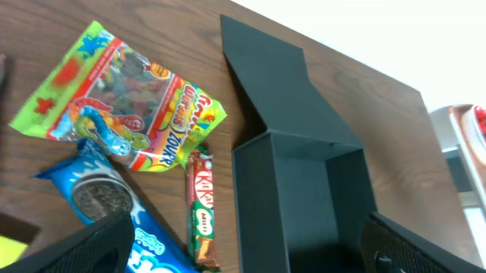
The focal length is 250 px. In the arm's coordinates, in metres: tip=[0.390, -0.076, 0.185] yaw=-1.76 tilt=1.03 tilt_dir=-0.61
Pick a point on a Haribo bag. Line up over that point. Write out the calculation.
Haribo bag: pixel (110, 98)
Where the gripper would land: (142, 237)
Offset right in the picture ≈ -0.051 m
Offset up in the picture ≈ 0.130 m
Picture right, in the arm's axes = (cos(yaw), sin(yaw)) = (cos(-1.76), sin(-1.76)) = (-0.188, -0.982)
Picture up, in the arm's axes = (-sin(yaw), cos(yaw)) = (0.982, -0.188)
Move = offset right × picture right + offset up × picture up = -0.051 × (-0.188, -0.982) + 0.130 × (0.982, -0.188) = (0.137, 0.026) m
Goal = tip + move = (0.390, -0.076) + (0.137, 0.026) = (0.527, -0.050) m
Length of the move = √(0.137² + 0.026²) = 0.139 m
Lined up before moving (within 0.02 m)? 0.139 ≥ 0.02, so no
